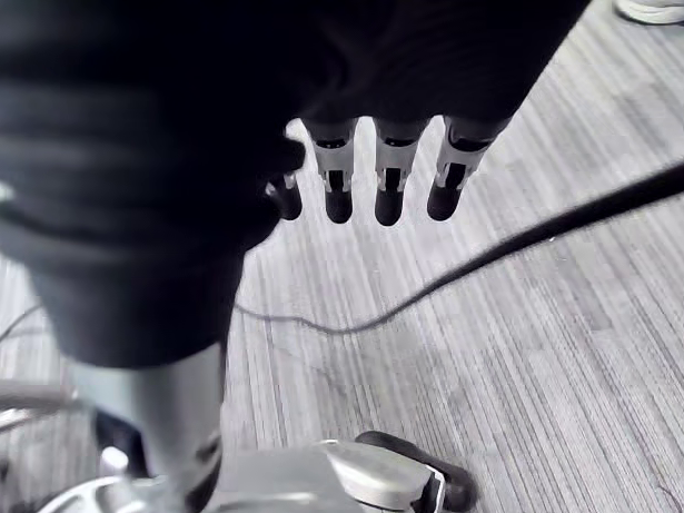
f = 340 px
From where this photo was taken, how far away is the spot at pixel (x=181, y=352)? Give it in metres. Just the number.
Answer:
0.067
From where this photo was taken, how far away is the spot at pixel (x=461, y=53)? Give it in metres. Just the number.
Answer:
0.066
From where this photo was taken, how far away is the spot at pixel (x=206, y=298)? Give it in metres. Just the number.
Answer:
0.064
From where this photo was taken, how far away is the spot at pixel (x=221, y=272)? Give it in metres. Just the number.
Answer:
0.063
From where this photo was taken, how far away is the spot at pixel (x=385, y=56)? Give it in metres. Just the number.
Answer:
0.065
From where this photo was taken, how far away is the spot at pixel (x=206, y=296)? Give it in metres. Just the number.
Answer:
0.064
